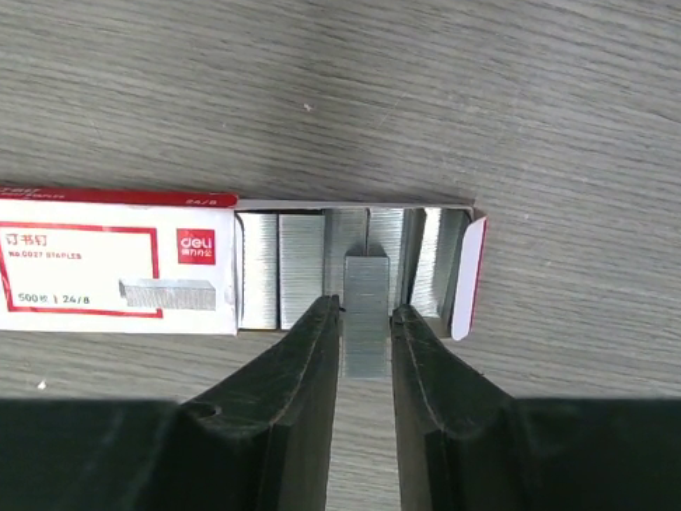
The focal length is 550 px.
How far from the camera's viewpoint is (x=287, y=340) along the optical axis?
11.2 cm

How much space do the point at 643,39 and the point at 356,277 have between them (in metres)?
0.100

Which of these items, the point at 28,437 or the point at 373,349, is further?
the point at 373,349

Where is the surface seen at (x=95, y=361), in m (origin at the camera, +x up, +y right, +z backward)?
(-0.033, -0.076, -0.176)

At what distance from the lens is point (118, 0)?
0.135m

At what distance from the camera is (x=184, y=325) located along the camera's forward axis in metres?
0.158

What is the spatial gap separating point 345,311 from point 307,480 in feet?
0.245

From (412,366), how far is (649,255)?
4.25 inches

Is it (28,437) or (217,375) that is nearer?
(28,437)

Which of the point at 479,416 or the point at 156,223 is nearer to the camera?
the point at 479,416

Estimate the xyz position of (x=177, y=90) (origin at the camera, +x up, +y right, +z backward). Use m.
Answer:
(0.043, -0.042, -0.143)

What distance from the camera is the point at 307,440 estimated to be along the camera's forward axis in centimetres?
8.4

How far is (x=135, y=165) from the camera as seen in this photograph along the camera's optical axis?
0.496ft

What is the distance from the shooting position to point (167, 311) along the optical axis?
15.6cm

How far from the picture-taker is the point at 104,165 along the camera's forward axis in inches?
5.96

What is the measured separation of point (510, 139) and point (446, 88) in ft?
0.076

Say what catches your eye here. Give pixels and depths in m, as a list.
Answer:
- open staple box [105, 261]: 0.149 m
- staples [366, 297]: 0.156 m

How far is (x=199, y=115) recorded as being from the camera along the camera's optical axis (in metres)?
0.146
